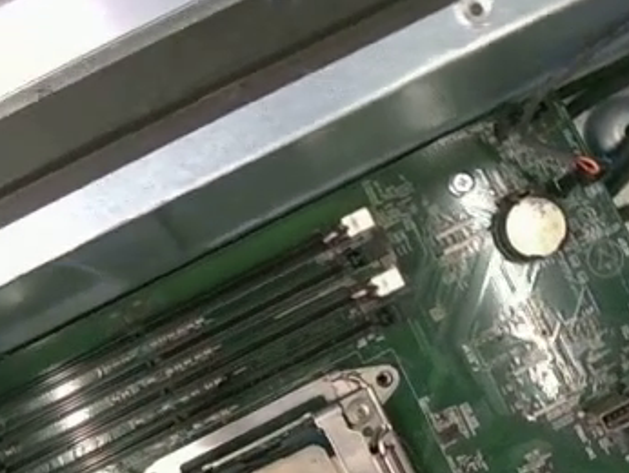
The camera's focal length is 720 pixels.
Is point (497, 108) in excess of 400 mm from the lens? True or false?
false

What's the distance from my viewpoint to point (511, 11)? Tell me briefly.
I'd estimate 97 mm.

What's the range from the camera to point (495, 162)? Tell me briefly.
Estimated at 251 mm.

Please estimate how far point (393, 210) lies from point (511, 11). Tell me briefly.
About 149 mm, straight-line.

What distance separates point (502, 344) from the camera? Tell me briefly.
The depth is 243 mm.

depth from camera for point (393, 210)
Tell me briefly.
Its depth is about 245 mm.

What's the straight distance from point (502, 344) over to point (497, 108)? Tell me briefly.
About 78 mm apart.

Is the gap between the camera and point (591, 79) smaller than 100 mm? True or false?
false

